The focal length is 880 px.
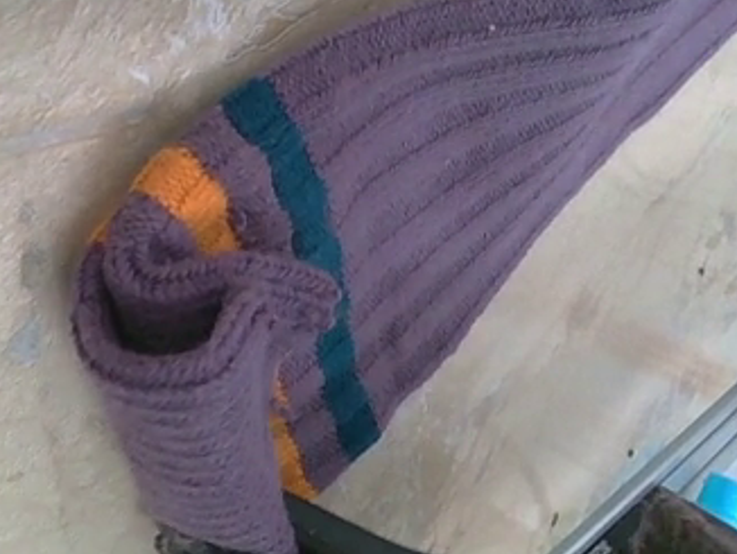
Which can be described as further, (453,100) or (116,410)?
(453,100)

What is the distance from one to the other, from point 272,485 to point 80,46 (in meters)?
0.074

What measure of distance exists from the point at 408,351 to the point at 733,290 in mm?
312

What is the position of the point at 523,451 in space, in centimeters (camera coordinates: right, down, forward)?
(5.1, 5.8, 30.6)

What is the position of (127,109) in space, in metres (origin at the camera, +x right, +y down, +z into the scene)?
(-0.035, -0.024, 0.124)

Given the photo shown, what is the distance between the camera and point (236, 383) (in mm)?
123

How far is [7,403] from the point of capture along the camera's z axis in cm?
12.6

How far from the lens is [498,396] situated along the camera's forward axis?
0.272 meters

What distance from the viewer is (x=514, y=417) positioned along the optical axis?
289mm

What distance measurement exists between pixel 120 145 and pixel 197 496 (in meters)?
0.055

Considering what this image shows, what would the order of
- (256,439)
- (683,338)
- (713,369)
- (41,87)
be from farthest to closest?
1. (713,369)
2. (683,338)
3. (256,439)
4. (41,87)

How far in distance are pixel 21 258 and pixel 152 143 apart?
26 millimetres

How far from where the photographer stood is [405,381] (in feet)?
0.630

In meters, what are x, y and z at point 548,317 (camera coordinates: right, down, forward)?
(0.054, 0.012, 0.279)

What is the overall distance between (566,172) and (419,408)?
0.070 metres

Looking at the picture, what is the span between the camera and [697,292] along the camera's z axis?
401mm

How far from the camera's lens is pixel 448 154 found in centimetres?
16.9

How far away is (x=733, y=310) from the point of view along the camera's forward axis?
0.465 m

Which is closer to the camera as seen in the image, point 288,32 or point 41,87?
point 41,87

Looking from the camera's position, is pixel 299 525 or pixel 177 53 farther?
pixel 299 525

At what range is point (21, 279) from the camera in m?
0.120

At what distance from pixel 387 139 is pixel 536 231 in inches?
2.69

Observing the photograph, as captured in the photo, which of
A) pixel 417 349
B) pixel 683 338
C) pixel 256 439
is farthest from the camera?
pixel 683 338
